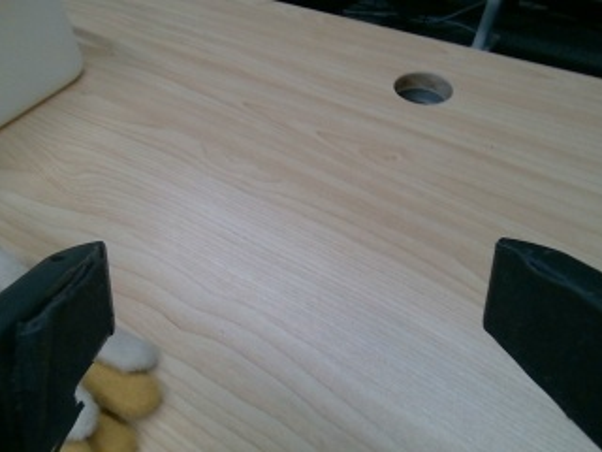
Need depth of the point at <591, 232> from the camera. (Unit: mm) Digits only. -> 277
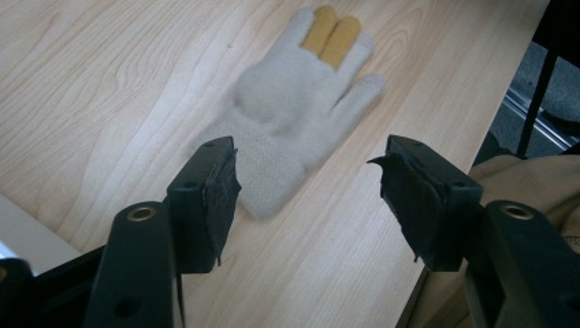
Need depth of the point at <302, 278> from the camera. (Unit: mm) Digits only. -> 214
